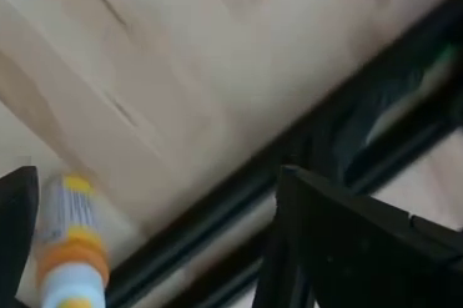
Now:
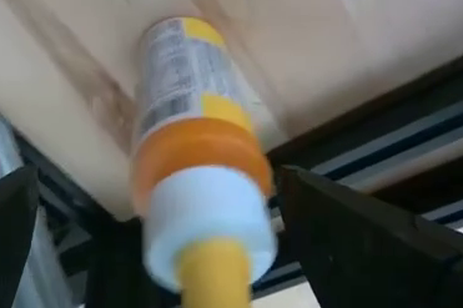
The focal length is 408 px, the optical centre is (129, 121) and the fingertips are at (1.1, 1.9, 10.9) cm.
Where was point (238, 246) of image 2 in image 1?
[87, 305]
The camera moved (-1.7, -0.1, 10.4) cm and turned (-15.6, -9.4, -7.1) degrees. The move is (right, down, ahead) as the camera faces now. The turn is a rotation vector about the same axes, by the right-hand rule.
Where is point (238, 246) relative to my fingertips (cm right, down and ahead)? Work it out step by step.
Same point in image 1: (87, 305)
Lens distortion: small
With the camera's turn undone = (87, 305) rotated by (15.6, 9.4, 7.1) degrees = (141, 181)
Parallax in x = 141 - 238 = -97 px
Pixels from centre = 141 - 129 = 12 px
Depth = (focal length * move right - pixels from centre * move ahead) / parallax = (408 * (-1.7) - 12 * 10.4) / (-97) = (-693.6 - 124.8) / (-97) = -818.4 / (-97) = 8.4 cm
Right of the camera = (x - centre x) * depth / focal length = (238 - 129) * 8.4 / 408 = 2.2 cm
Down from the camera = (y - centre y) * depth / focal length = (246 - 121) * 8.4 / 408 = 2.6 cm
From the fingertips = (right, down, depth) - fingertips = (2.2, 2.6, 8.4) - (1.1, 1.9, 10.9) = (1.1, 0.7, -2.5) cm
Is that point where the fingertips would close? maybe
